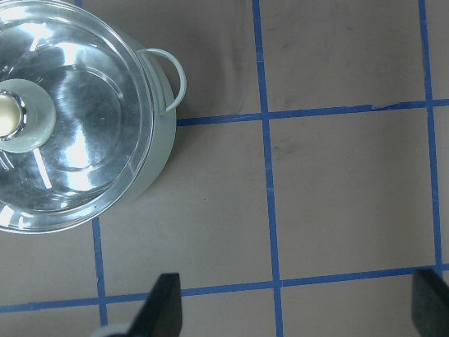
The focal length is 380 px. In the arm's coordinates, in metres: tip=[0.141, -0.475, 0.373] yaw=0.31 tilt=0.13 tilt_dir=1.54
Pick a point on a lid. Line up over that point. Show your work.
Lid: at (83, 132)
Spot straight below the gripper: (263, 187)
Error right in the image ≈ -0.230 m
Error up in the image ≈ 0.080 m
Image right, in the arm's axes = (cos(yaw), sin(yaw)) = (cos(0.31), sin(0.31)) = (0.952, 0.305)
Image up, in the arm's axes = (-sin(yaw), cos(yaw)) = (-0.305, 0.952)
Move = error right × image right + error up × image up = -0.230 × (0.952, 0.305) + 0.080 × (-0.305, 0.952) = (-0.243, 0.006) m
New position = tip + move = (0.141, -0.475) + (-0.243, 0.006) = (-0.102, -0.469) m
Distance to move = √((-0.243)² + 0.006²) = 0.243 m
Lined up before the move (within 0.02 m)? 0.243 ≥ 0.02, so no
